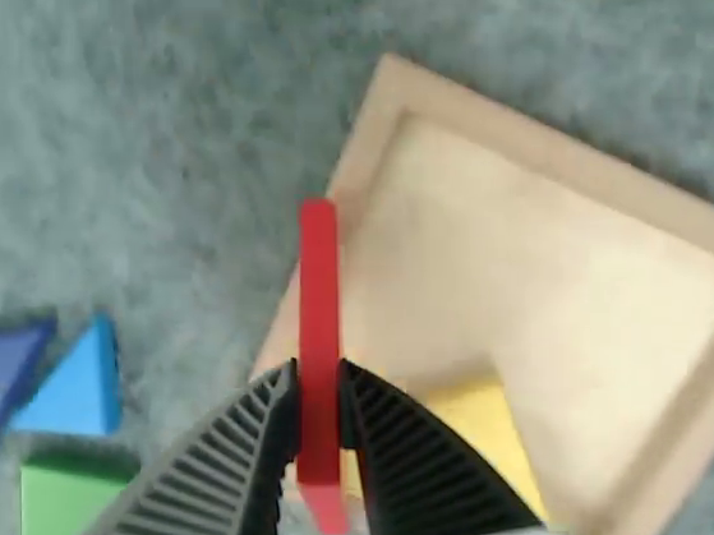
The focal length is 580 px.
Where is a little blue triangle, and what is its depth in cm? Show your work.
Position in the image: (82, 384)
Edges: (54, 368), (118, 422)
Size in pixels = √((118 − 54)² + (422 − 368)²) = 84 px
Physical size ≈ 2.4 cm
Distance = focal length × physical size ÷ size in pixels = 580 × 2.4 ÷ 84 = 16.6 cm
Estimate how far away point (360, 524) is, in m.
0.18
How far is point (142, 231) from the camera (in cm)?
16.6
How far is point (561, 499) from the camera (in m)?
0.17
